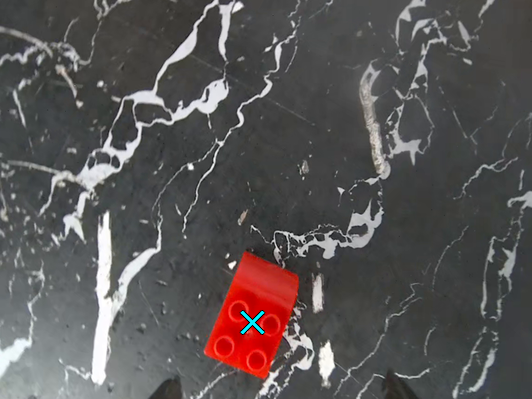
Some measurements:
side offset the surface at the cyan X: 0.016 m to the left
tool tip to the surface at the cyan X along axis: 0.049 m
